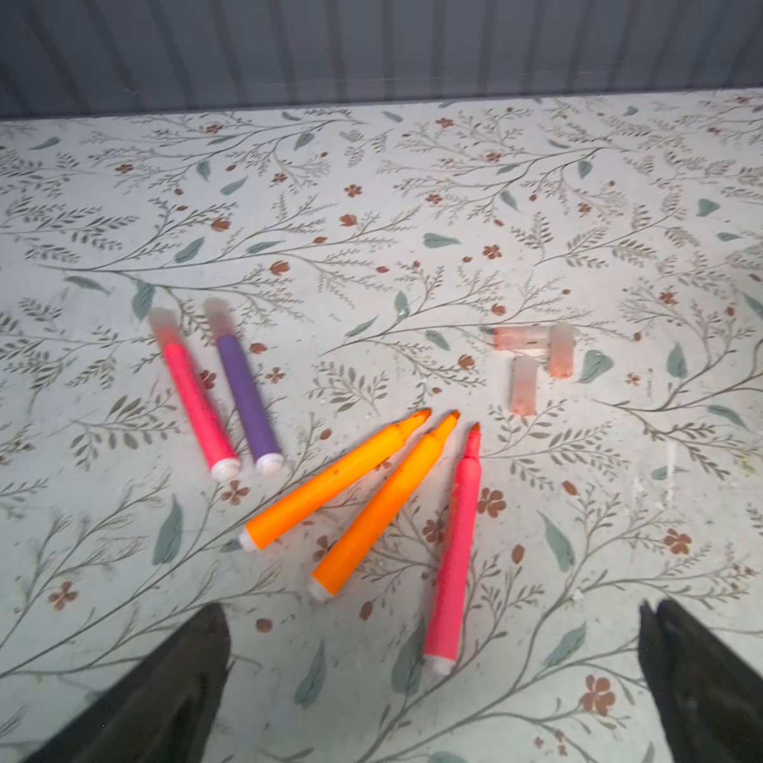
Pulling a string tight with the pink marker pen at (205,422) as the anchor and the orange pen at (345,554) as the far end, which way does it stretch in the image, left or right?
right
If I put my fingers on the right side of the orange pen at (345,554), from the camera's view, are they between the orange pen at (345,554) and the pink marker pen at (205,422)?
no
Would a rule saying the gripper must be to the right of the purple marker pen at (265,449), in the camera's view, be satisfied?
yes
